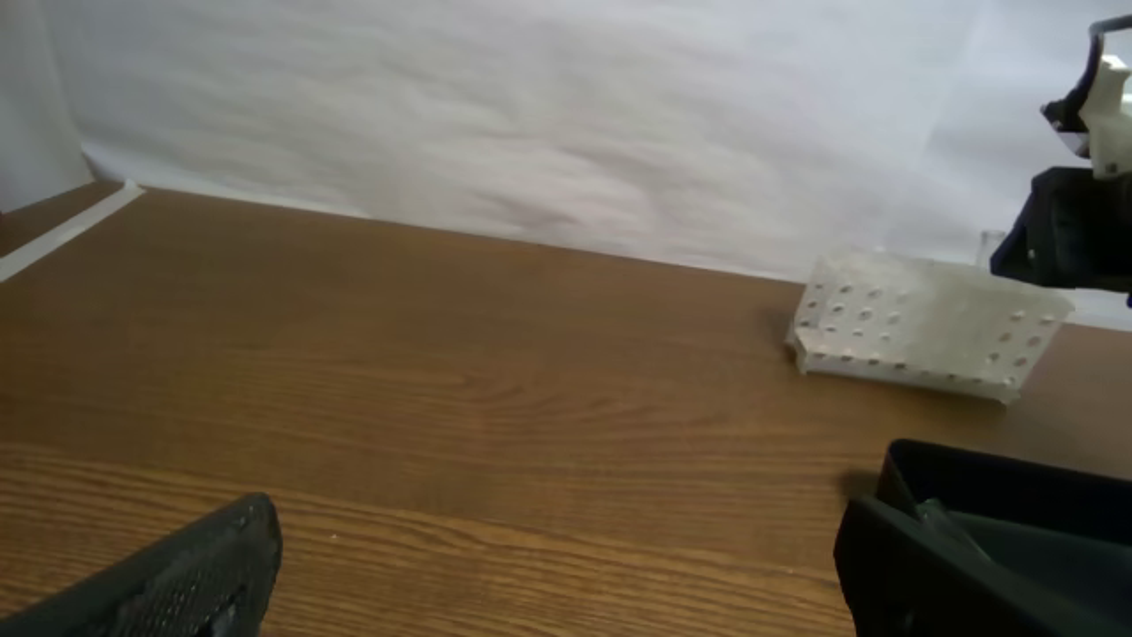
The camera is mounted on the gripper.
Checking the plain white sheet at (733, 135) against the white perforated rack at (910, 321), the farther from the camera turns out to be the plain white sheet.
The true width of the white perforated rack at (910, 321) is 4.0 inches.
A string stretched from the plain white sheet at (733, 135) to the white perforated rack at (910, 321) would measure 9.5 inches.
